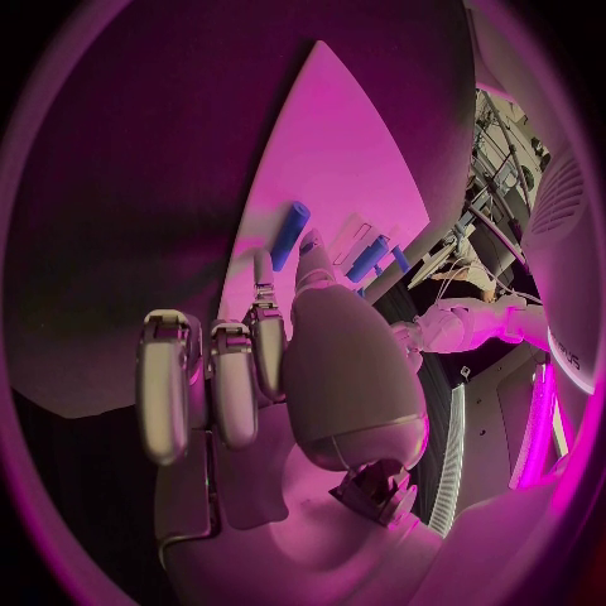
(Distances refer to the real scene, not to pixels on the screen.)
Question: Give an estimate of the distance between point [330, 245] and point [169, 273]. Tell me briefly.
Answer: approx 15.5 centimetres

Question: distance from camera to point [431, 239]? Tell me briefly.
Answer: Estimated at 44.0 centimetres.

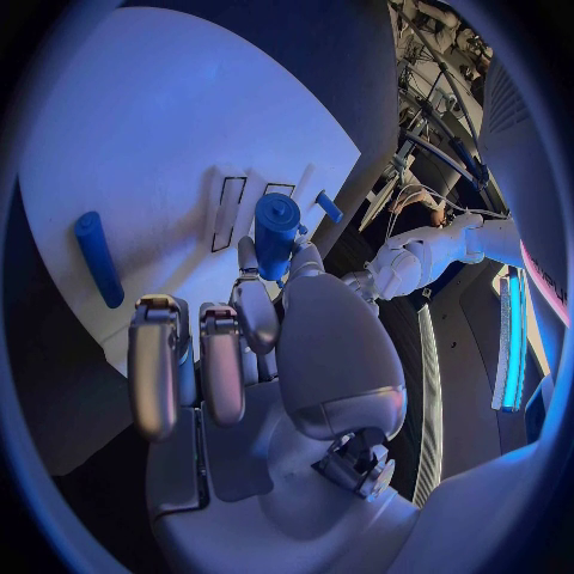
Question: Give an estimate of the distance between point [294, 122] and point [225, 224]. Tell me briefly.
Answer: approx 8.9 centimetres

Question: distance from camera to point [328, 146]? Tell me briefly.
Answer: Estimated at 16.2 centimetres.

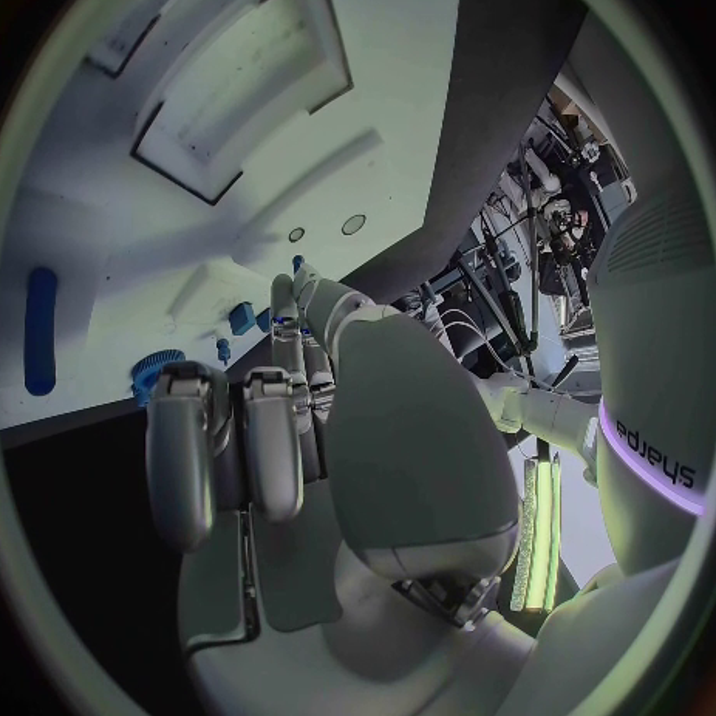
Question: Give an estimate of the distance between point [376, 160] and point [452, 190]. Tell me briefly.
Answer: approx 14.0 centimetres

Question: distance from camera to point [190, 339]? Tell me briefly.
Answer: Estimated at 16.6 centimetres.

